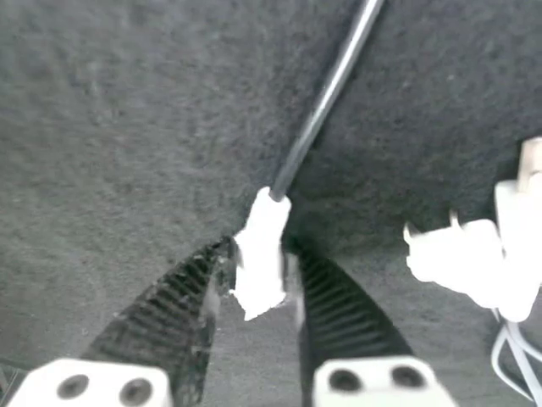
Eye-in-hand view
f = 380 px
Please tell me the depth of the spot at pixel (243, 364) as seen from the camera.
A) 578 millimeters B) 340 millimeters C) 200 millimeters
C)
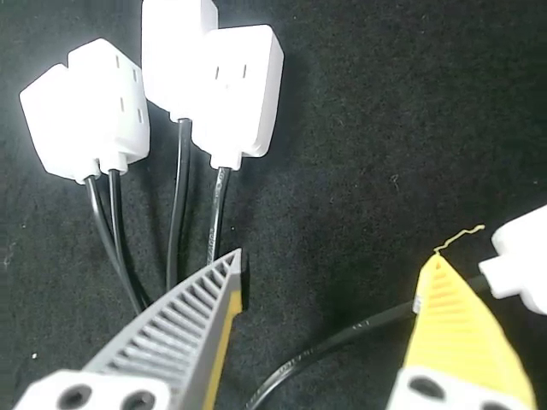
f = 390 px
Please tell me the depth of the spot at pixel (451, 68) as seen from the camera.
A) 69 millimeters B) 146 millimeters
B)
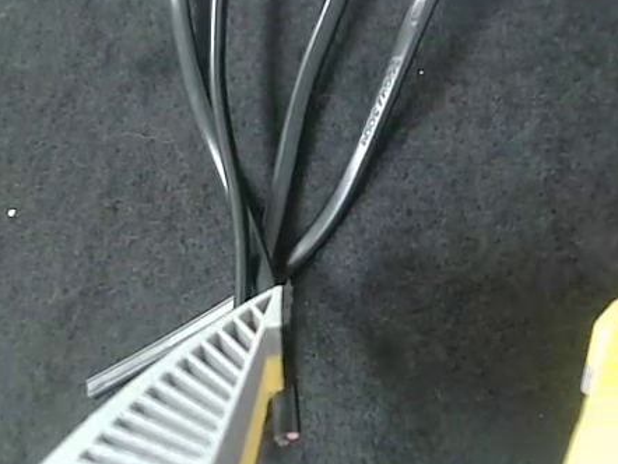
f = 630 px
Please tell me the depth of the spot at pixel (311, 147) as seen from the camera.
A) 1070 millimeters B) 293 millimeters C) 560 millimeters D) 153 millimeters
D)
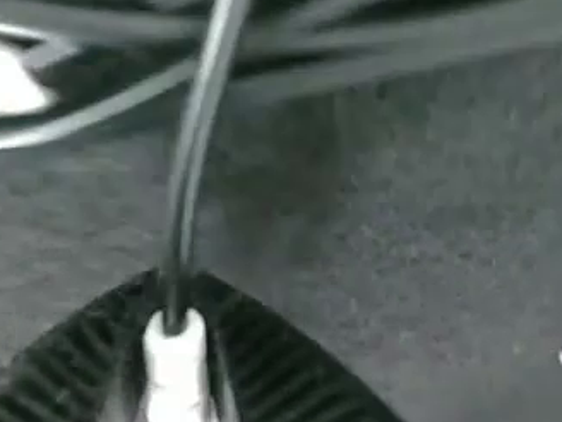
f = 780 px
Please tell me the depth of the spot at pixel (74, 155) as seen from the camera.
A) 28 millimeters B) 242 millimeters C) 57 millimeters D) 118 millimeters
D)
